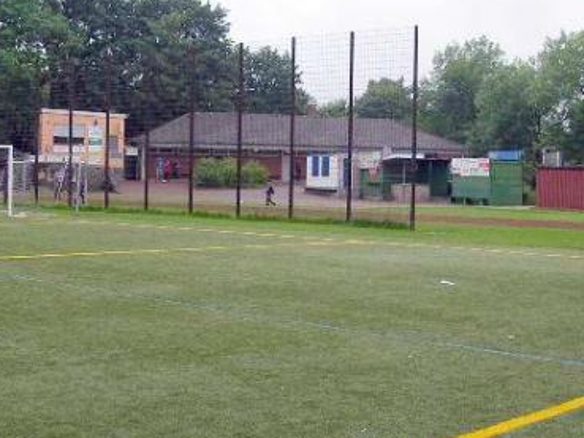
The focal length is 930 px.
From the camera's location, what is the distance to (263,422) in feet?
15.6

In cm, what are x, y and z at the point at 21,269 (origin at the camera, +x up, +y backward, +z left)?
(-61, -1120, 325)

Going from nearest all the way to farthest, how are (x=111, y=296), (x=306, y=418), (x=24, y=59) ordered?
(x=306, y=418)
(x=111, y=296)
(x=24, y=59)

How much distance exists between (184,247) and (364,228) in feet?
28.1

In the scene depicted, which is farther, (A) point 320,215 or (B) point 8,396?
(A) point 320,215

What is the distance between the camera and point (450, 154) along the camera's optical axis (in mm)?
66038

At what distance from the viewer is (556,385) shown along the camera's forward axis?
228 inches

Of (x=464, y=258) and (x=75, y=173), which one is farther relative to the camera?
(x=75, y=173)

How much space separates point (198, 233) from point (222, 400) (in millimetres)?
14436

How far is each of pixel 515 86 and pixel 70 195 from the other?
2091 inches

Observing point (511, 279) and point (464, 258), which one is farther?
point (464, 258)

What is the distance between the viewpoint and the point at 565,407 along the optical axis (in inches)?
206

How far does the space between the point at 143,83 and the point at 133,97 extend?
412 cm

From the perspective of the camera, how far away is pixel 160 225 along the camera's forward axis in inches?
883

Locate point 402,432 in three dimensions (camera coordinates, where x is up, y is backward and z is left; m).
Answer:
(-1.06, -4.64, -0.55)

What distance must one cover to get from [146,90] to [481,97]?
49056 millimetres

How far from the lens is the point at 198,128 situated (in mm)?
39780

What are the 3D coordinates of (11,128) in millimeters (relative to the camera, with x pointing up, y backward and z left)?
(3395, -35065, 10538)

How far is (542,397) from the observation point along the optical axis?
5463 mm

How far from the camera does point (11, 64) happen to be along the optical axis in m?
53.7

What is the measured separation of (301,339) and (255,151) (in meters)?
29.7

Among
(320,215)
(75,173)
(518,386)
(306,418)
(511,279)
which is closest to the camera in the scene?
(306,418)

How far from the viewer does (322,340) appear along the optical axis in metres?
7.08
